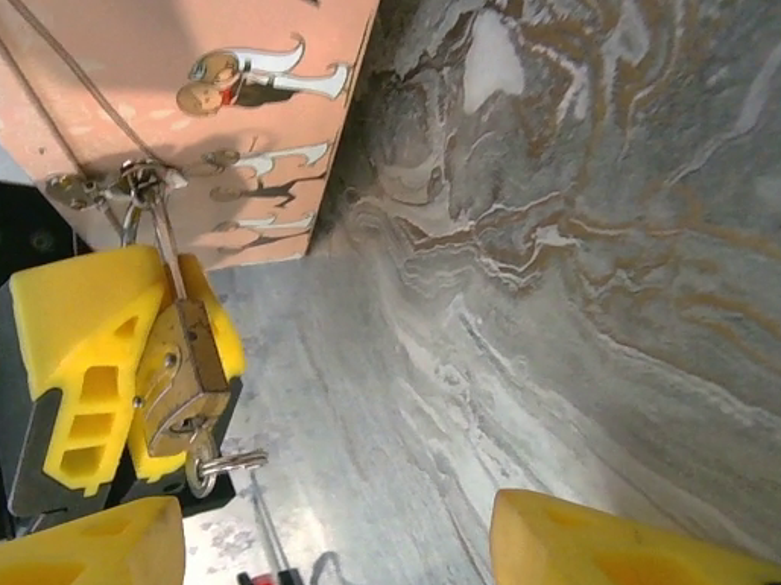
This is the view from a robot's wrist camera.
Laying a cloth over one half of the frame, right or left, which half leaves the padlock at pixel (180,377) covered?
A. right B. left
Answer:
B
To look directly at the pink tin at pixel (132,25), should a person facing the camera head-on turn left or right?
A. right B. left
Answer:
A
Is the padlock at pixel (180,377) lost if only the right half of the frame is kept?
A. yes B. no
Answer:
A
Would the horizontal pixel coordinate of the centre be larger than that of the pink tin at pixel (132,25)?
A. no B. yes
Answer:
B
